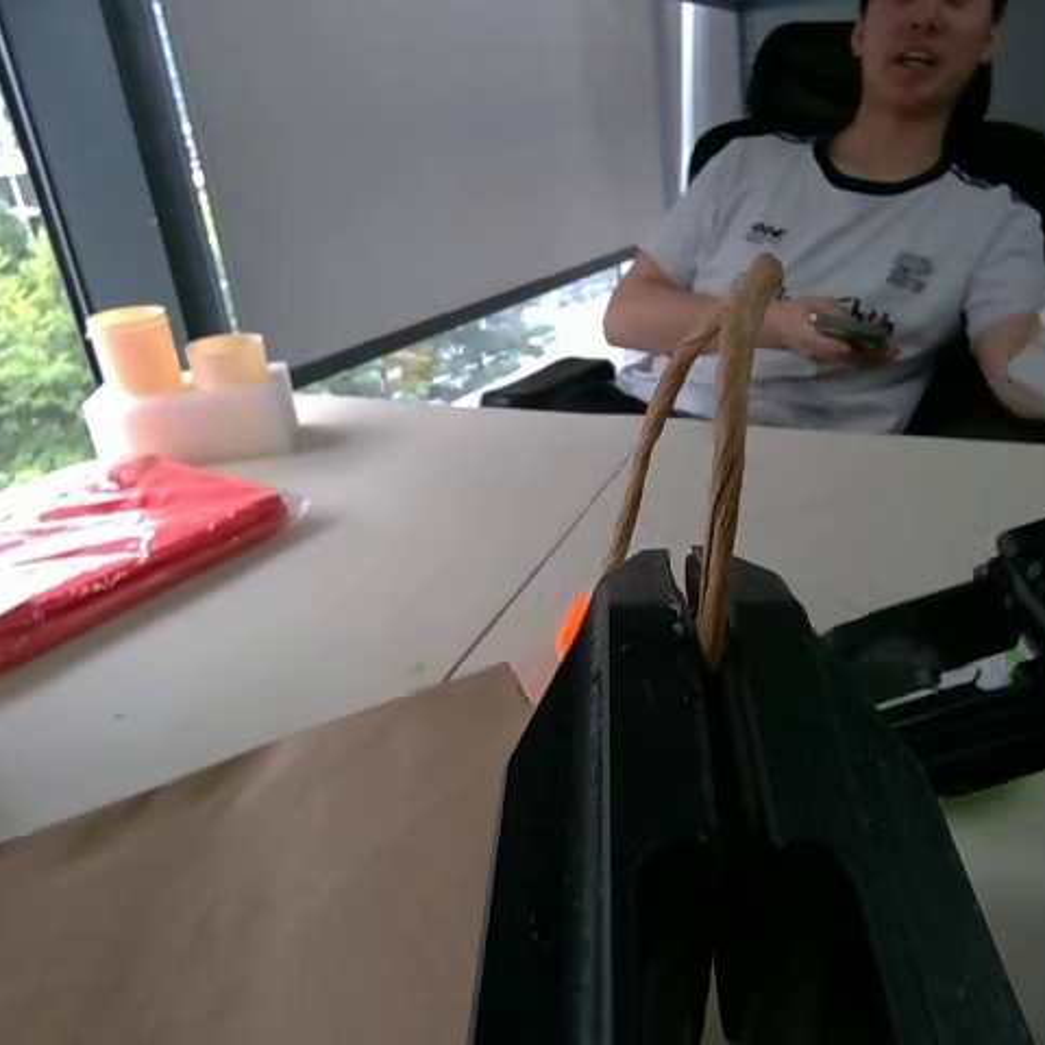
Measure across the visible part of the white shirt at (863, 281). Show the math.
True size: about 35.5 cm
Edge pixels: (742, 139), (933, 363)
Apparent size = sqrt((933 - 742)^2 + (363 - 139)^2) = 294 px
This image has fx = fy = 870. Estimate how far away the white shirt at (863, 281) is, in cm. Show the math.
Distance from the camera = focal length * true size / apparent size = 870 * 35.5 / 294 = 105.1 cm
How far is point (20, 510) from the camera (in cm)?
53.4
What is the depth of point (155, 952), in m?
0.27
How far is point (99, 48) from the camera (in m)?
0.89
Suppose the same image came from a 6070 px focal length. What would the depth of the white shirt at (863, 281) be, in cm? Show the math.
Distance from the camera = focal length * true size / apparent size = 6070 * 35.5 / 294 = 732.9 cm
